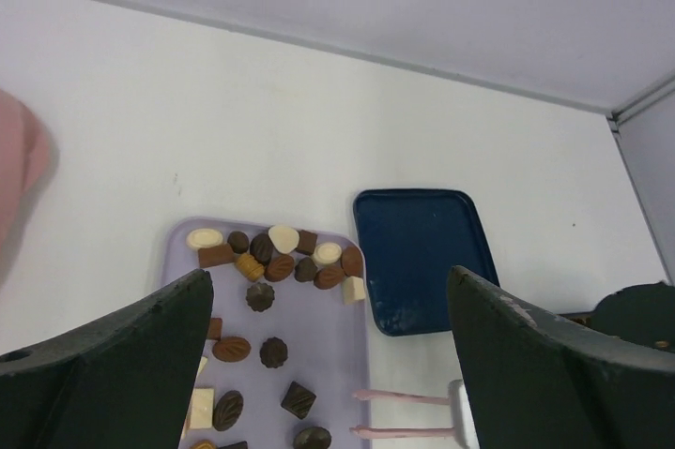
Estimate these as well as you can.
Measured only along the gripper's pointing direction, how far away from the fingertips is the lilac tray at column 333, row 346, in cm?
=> The lilac tray at column 333, row 346: 9.6 cm.
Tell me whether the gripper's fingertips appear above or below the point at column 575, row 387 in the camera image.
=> In the camera image, the gripper's fingertips are above the point at column 575, row 387.
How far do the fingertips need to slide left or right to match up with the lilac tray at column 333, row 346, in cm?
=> Roughly 0.2 cm to the right for the lilac tray at column 333, row 346.
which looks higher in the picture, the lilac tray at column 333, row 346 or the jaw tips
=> The jaw tips are higher in the picture.
